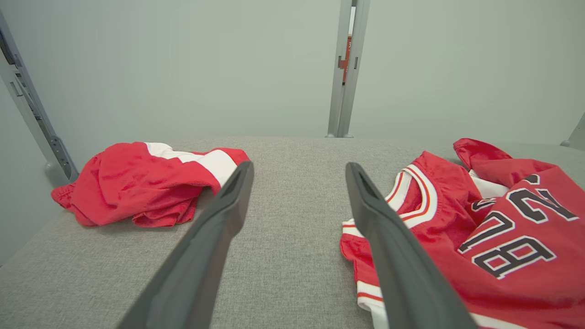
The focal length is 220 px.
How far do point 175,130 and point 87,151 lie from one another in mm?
358

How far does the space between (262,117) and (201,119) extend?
0.691ft

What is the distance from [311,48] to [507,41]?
0.625 metres

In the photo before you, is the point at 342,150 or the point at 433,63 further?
the point at 433,63

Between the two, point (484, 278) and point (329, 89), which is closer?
point (484, 278)

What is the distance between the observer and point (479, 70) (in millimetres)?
710

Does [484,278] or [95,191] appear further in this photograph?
[95,191]

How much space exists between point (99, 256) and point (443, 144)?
60.0 centimetres

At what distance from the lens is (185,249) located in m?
0.063

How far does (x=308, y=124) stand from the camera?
2.589 ft

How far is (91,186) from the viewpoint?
28.0cm

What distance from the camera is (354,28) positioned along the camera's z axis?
64.9 centimetres

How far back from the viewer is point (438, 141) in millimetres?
486

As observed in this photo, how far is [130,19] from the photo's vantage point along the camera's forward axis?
612 mm

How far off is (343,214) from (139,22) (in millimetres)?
759

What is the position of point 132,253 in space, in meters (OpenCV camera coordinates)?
(-0.166, 0.100, 0.226)

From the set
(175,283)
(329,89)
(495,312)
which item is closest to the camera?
(175,283)

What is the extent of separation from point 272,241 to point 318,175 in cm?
13.5

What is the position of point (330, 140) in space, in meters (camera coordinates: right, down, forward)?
(0.080, -0.037, 0.468)

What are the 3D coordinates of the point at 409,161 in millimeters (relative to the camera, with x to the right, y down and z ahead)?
(204, 7, 384)

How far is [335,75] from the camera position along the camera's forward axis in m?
0.712

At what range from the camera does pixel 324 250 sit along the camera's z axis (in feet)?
0.760

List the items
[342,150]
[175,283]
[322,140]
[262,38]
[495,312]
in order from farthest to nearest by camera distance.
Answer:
1. [262,38]
2. [322,140]
3. [342,150]
4. [495,312]
5. [175,283]
